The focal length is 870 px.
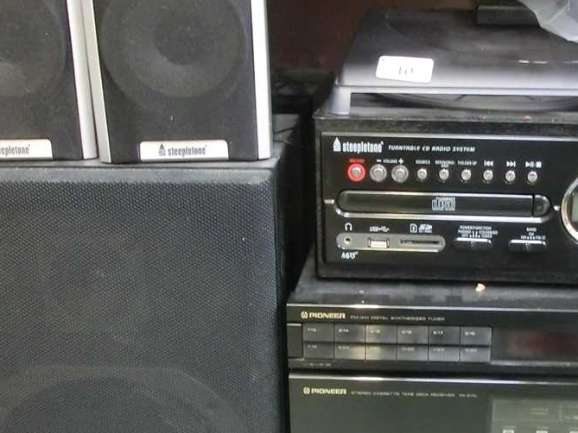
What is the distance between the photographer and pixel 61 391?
0.68 meters

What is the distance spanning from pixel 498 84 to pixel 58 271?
354mm

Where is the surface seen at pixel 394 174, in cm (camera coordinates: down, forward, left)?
(-3, 66, -8)

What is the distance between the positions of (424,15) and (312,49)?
33 centimetres

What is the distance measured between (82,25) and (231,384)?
0.91 feet

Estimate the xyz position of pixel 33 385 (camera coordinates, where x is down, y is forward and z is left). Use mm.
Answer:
(129, 681, 192)

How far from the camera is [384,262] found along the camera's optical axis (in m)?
0.68

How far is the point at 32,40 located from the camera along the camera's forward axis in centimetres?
63

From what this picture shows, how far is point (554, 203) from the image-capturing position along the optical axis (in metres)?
0.65

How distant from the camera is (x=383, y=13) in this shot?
0.87 meters

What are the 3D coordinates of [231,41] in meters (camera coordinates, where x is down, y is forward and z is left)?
(-0.12, 0.62, 0.04)

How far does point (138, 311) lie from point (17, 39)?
206mm

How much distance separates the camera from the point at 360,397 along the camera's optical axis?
674mm

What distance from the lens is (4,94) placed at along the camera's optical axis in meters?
0.64

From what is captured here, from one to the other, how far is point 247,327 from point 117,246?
0.36 ft

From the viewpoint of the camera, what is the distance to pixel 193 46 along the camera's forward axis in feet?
2.03

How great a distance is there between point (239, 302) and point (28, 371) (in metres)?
0.17

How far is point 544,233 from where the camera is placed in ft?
2.15
